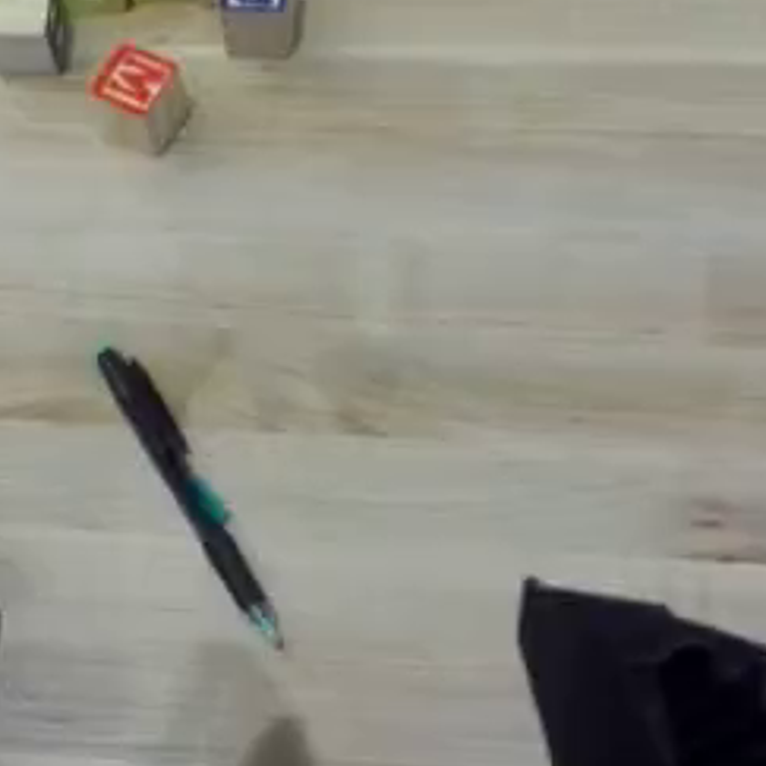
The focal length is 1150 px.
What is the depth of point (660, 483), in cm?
45.1
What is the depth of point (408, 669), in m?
0.439
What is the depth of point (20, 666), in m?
0.453
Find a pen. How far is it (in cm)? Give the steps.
Pixel: (133, 395)
Opposite edges: (110, 350), (283, 647)
Size in the image = sqrt((283 - 110)^2 + (647 - 350)^2) = 344 px
Real size ≈ 14.3 cm
Distance from the camera = focal length * real size / size in the image = 1150 * 14.3 / 344 = 47.8 cm
